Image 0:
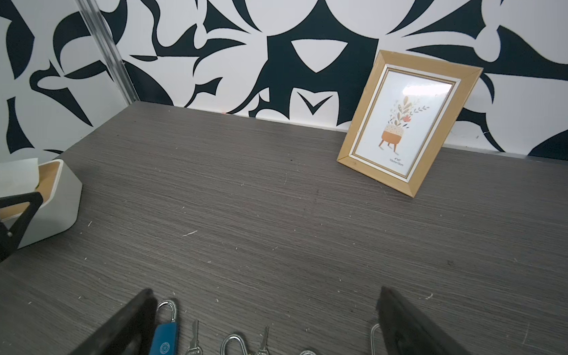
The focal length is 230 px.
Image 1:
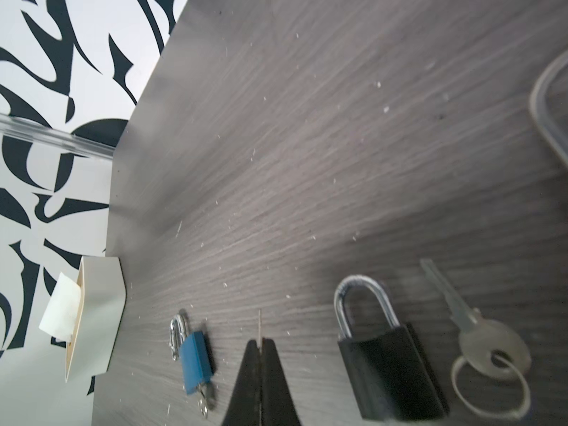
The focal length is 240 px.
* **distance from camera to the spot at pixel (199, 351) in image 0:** 26.1 cm
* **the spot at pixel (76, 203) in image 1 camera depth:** 59.3 cm
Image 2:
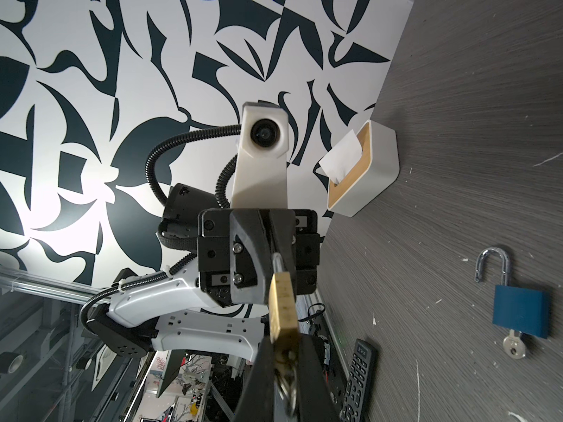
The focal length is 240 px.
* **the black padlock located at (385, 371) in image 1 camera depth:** 9.4 cm
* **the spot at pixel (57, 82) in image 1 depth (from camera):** 47.0 cm
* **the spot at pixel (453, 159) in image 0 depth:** 46.9 cm
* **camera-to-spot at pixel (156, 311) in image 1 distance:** 28.2 cm
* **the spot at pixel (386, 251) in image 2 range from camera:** 40.8 cm
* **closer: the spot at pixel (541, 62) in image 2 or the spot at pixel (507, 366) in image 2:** the spot at pixel (507, 366) in image 2
